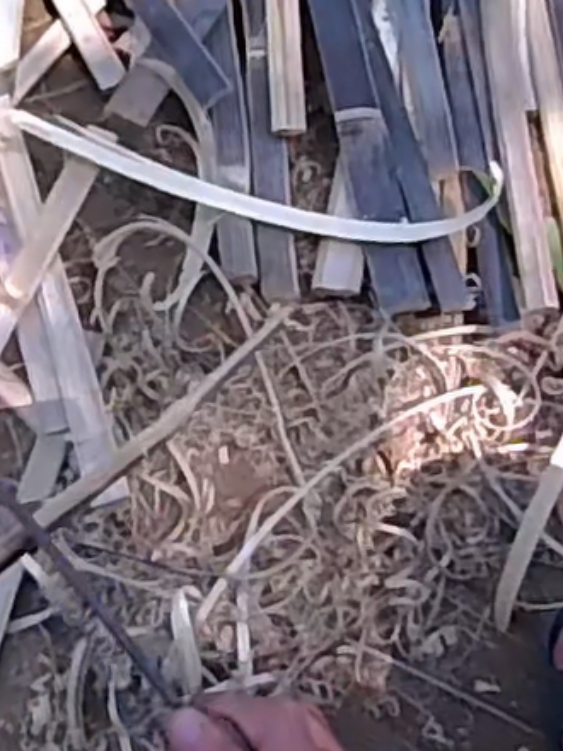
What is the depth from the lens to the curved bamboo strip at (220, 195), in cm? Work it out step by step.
Edges: (17, 127), (504, 180)
Actual size parallel to the image plane ≈ 40.0 cm
Size in pixels = √((504 - 17)² + (180 - 127)²) = 490 px
Focal length ≈ 1040 px
Depth = focal length · actual size / size in pixels = 1040 · 40.0 / 490 = 84.9 cm
